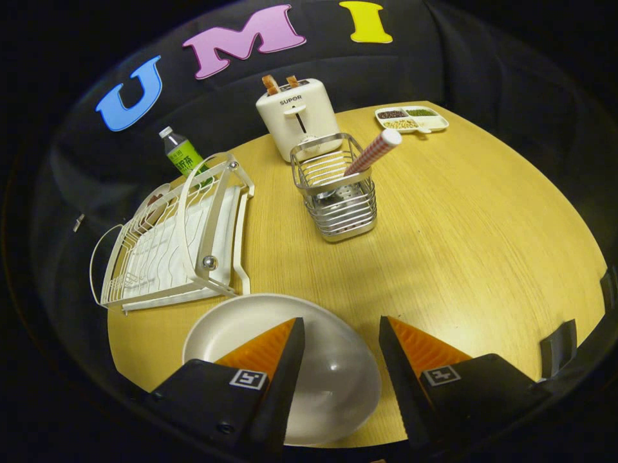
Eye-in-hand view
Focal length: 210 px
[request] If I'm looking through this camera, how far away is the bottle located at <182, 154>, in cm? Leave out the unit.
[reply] 35.6
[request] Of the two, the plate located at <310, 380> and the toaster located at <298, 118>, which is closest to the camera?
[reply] plate
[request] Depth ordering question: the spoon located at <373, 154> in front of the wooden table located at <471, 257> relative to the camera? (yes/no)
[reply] yes
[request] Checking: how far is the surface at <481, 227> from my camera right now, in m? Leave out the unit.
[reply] 0.181
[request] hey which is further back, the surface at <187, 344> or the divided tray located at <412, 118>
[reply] divided tray located at <412, 118>
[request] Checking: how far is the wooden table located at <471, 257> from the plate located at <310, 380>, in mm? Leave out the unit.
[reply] 213
